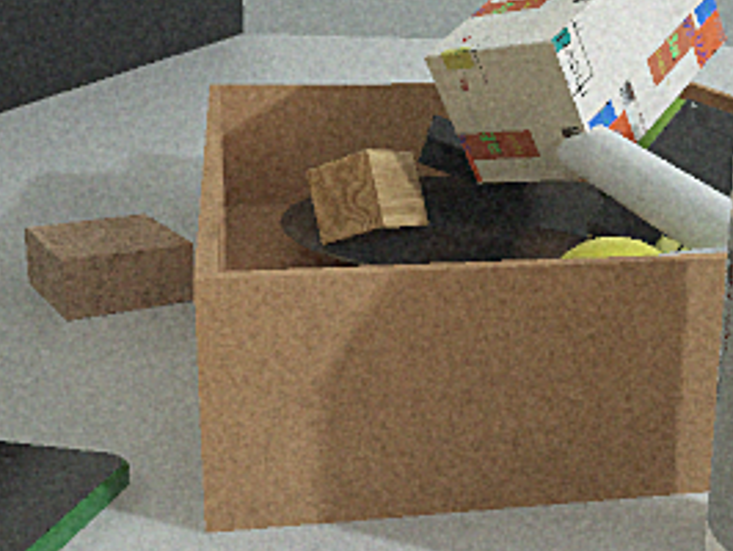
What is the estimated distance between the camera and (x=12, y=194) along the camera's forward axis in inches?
30.05

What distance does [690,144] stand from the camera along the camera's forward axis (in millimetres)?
504

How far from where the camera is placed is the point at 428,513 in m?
0.35

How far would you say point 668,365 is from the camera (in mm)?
344

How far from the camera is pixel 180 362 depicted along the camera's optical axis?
47.3cm

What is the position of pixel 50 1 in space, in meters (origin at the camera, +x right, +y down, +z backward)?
(-0.303, -0.266, -1.169)

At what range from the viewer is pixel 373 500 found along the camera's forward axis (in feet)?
1.13

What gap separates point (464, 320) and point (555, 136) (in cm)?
21.8

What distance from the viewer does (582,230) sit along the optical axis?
0.64 metres

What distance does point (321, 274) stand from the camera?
324 mm

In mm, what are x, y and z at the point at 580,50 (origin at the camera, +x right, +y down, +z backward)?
(94, -99, -510)

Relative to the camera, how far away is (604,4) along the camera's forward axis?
522mm

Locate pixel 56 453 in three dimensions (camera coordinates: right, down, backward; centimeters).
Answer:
(-9.4, 5.4, -37.6)
